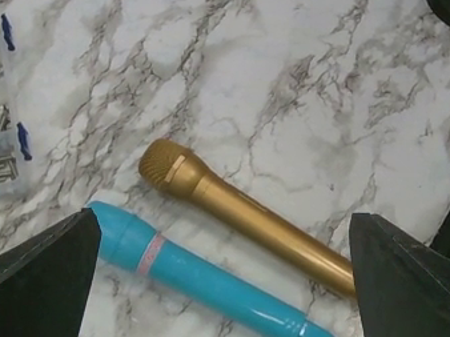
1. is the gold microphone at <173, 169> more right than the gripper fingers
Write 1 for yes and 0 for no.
0
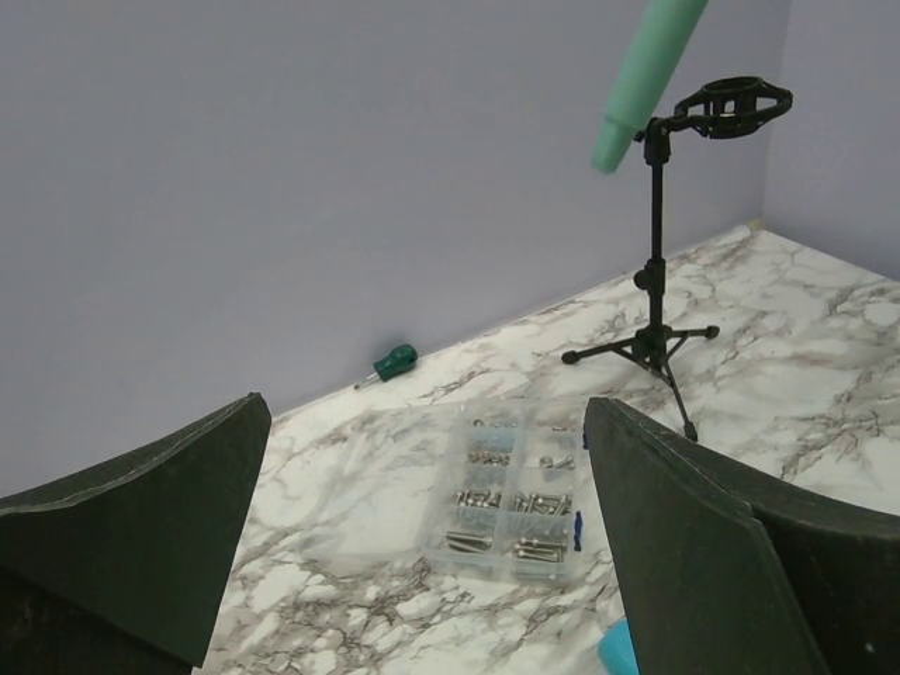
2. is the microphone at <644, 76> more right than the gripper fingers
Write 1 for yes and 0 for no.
1
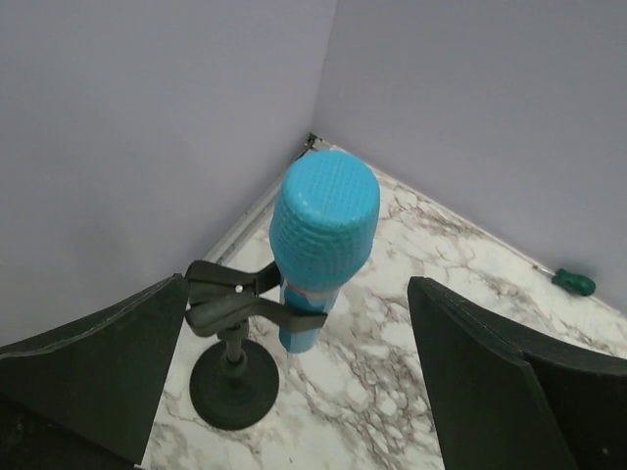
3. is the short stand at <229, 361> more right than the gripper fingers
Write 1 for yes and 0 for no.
0
